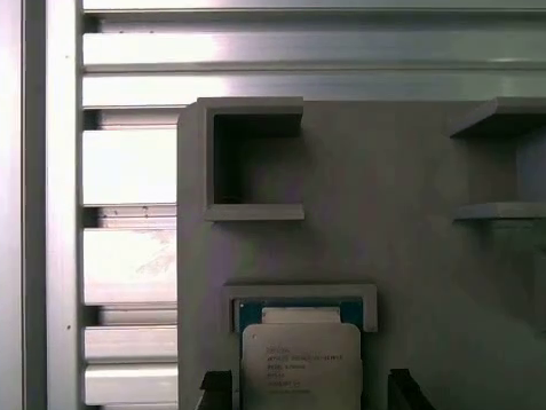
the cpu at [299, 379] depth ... 16.3 centimeters.
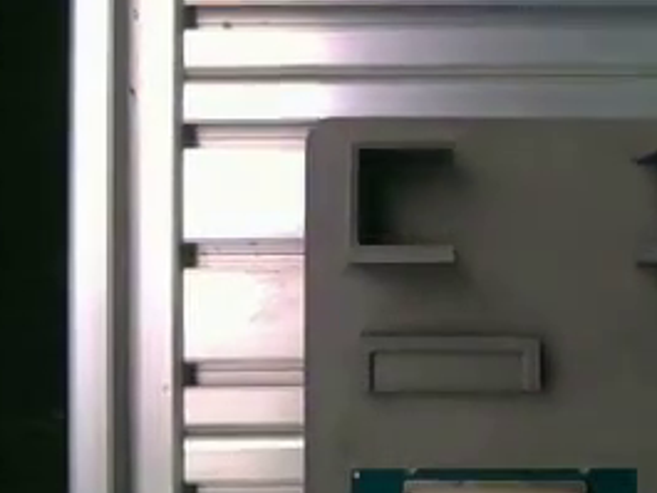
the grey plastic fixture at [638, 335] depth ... 31.7 centimeters.
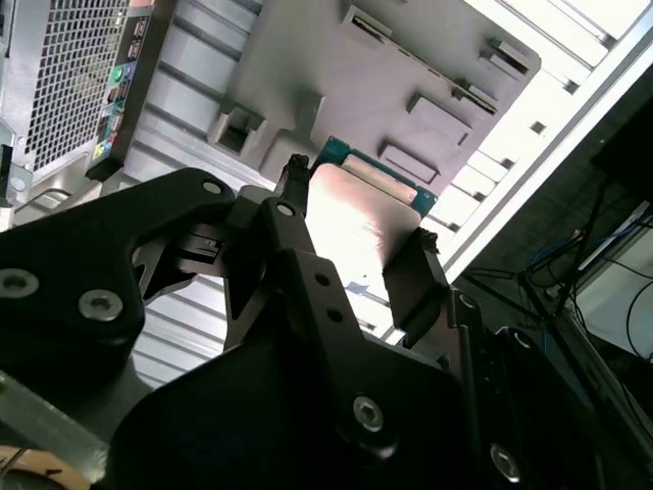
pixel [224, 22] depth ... 32.8 centimeters.
